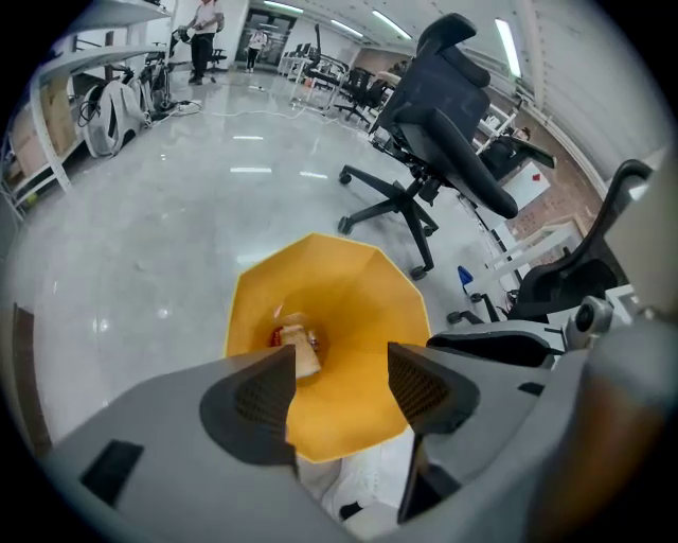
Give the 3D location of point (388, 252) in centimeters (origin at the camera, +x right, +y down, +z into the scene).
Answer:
(20.9, -7.2, 68.5)

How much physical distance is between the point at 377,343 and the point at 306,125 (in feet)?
5.318

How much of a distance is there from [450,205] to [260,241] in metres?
2.202

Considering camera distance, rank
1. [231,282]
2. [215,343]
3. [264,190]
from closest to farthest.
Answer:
[215,343] → [231,282] → [264,190]

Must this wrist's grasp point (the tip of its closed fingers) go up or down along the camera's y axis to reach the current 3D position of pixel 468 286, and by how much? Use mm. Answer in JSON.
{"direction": "down", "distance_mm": 60}

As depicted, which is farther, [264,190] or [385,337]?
[264,190]

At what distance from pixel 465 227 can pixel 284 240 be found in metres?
2.013

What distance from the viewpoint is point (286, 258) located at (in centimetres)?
17.5

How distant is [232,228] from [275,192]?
244mm

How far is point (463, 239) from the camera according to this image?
1312 millimetres

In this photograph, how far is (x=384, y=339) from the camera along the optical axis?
24.8cm

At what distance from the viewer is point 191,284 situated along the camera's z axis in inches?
12.85

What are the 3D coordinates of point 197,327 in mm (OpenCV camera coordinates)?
(-342, 138, 295)

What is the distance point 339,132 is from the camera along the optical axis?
1288 mm

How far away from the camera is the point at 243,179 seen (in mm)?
547

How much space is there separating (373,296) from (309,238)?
0.469 ft

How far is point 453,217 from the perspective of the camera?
4.912 ft

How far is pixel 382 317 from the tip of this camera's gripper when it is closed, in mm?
158

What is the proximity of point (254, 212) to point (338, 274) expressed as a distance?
17.28 inches

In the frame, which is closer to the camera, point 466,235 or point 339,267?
point 339,267

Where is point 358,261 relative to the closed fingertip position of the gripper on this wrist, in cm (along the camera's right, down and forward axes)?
(1.8, -6.5, 12.2)

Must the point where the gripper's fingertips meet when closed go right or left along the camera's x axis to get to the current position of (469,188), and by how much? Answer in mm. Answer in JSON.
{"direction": "right", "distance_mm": 353}

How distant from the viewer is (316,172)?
2.501 ft

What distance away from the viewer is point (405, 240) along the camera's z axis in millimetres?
798

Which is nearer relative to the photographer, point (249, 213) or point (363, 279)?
point (363, 279)

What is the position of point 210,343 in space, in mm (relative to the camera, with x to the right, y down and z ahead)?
(-305, 173, 294)

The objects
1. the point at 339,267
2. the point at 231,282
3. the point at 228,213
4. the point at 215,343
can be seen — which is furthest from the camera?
the point at 228,213
